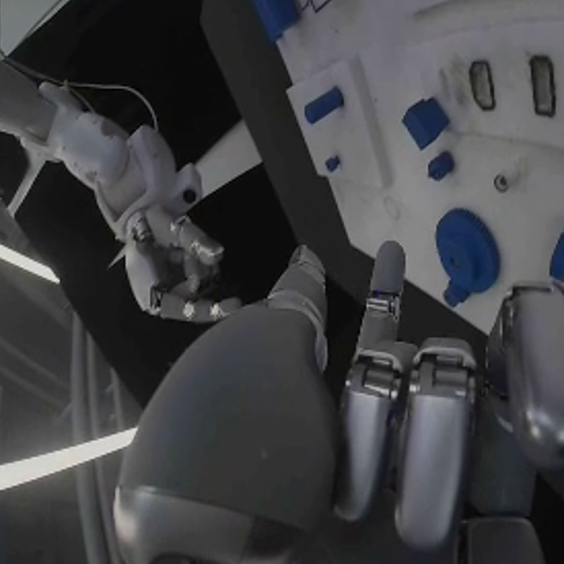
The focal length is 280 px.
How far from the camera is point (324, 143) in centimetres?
32.7

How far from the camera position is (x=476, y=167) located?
15.9 cm

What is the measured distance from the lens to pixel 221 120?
4.592ft

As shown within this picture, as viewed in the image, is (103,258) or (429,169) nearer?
(429,169)

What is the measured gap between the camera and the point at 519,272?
0.509ft

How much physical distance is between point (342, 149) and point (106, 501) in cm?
263.5

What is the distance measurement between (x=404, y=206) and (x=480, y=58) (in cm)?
15.6

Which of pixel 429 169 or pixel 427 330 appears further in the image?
pixel 427 330

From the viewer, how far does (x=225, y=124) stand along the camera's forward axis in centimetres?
142.9

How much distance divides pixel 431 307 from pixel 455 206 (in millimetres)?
124

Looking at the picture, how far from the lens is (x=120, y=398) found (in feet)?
7.841

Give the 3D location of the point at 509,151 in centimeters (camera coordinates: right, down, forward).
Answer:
(13.4, -6.7, 12.9)

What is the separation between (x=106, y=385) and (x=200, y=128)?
225.6 centimetres

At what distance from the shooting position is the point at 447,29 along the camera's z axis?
0.126m

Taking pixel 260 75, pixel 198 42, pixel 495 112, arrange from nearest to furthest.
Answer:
1. pixel 495 112
2. pixel 260 75
3. pixel 198 42

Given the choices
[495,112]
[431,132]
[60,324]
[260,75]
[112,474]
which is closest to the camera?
[495,112]

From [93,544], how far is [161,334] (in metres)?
1.478

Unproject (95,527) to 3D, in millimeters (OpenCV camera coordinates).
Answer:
(-1457, 1420, 1535)

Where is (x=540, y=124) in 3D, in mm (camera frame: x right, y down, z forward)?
(126, -68, 96)

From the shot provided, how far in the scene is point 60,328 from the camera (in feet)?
8.812

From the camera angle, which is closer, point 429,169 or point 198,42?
point 429,169

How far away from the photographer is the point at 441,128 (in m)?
0.154

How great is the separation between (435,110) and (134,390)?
164.6cm
